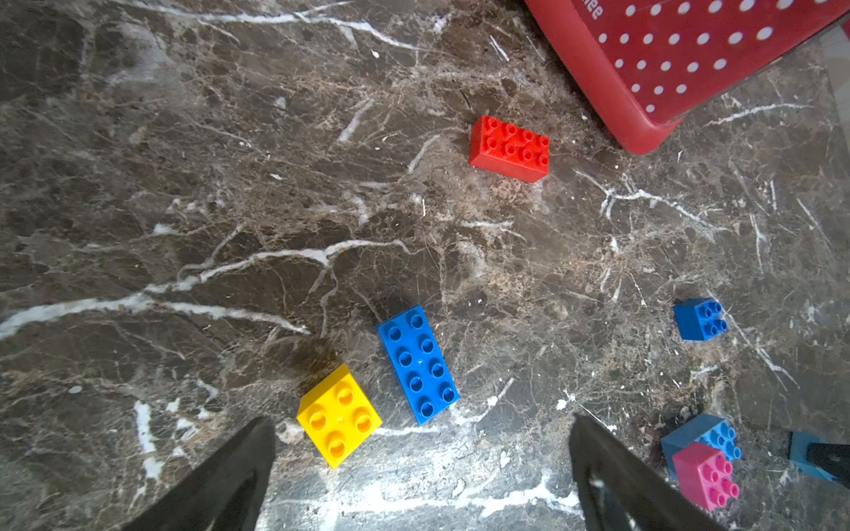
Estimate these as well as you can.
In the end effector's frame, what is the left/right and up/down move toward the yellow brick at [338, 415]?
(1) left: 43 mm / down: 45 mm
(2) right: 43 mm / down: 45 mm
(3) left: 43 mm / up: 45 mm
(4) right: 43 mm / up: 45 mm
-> (1)
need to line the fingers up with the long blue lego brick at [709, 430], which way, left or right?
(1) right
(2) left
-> (1)
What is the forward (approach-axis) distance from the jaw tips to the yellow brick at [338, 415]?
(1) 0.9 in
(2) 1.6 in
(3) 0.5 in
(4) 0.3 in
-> (2)
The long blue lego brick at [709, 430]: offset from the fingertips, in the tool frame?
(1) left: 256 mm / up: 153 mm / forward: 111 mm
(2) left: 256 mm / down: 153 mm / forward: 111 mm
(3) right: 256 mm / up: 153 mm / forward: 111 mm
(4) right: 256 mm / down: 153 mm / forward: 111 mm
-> (4)
